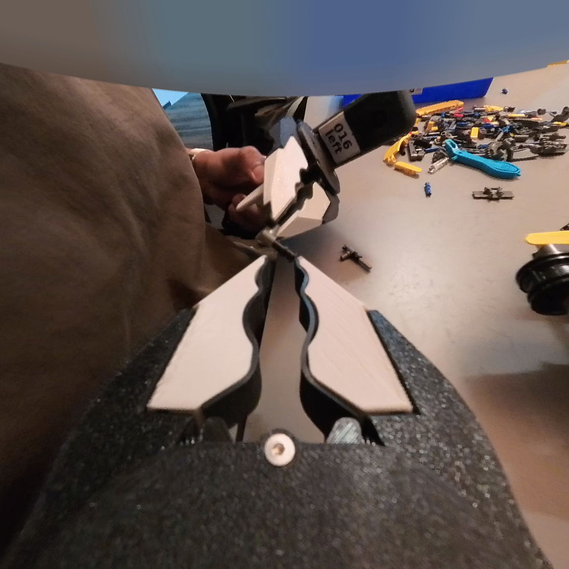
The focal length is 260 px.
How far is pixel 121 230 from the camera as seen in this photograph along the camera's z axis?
0.155 m

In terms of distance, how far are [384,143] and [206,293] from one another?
0.680 ft

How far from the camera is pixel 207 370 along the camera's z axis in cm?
7.3

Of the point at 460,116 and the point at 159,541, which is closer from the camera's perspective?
the point at 159,541

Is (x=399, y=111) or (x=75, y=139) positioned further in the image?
(x=399, y=111)

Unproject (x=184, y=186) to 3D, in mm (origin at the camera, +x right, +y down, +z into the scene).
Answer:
(-84, -82, 217)

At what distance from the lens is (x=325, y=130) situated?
253 mm

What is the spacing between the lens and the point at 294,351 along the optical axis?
0.662ft

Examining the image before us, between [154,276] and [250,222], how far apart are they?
0.369 feet

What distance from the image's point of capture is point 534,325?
19.0 cm

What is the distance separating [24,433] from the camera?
10.6 cm

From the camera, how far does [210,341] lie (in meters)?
0.082

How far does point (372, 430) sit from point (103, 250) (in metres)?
0.155

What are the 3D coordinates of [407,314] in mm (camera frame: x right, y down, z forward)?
(99, 24, 210)

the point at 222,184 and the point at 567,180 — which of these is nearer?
the point at 222,184

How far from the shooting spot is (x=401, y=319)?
208 mm

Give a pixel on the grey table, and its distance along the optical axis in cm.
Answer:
(428, 276), 23.3 cm

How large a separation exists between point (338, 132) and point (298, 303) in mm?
167
